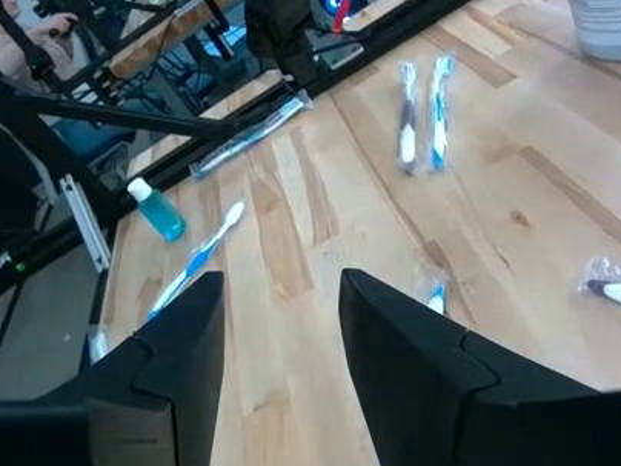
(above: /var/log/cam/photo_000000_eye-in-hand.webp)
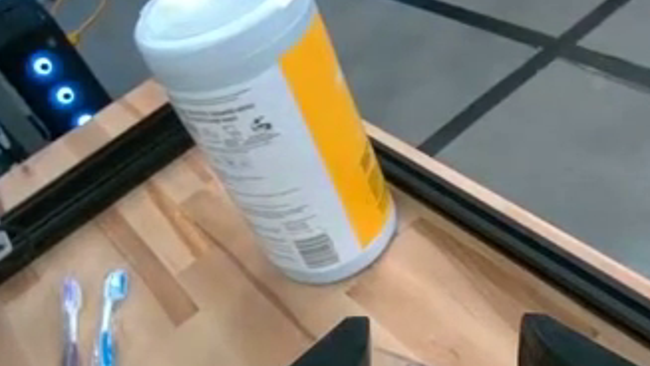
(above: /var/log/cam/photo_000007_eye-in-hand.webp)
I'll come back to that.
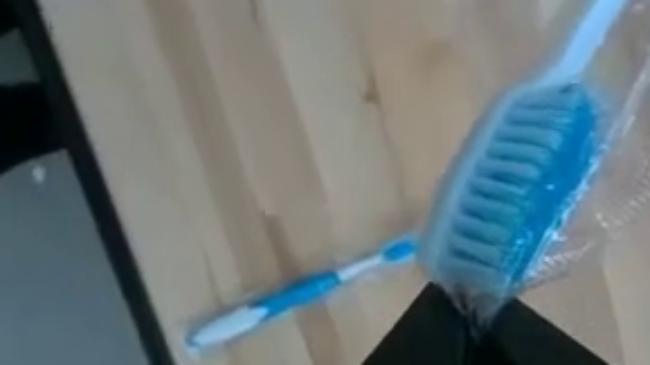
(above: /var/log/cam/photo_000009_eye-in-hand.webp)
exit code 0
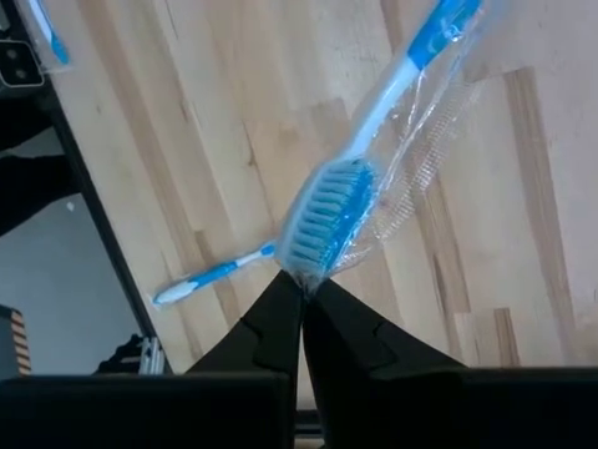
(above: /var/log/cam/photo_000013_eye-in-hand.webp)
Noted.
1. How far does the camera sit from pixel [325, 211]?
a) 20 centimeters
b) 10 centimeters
b)
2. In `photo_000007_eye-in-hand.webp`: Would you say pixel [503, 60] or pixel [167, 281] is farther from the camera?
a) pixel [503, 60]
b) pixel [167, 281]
a)
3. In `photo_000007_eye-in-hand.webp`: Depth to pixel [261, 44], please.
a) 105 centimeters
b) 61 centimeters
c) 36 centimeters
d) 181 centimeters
c)
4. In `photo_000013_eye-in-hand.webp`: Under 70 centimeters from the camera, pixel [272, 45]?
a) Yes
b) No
a)
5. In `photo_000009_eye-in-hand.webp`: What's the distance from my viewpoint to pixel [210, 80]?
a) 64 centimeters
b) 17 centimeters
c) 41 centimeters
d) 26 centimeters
c)
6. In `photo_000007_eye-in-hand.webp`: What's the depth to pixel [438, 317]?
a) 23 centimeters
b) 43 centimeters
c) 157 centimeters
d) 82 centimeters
b)
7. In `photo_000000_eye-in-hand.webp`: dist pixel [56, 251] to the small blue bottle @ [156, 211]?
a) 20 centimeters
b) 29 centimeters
b)
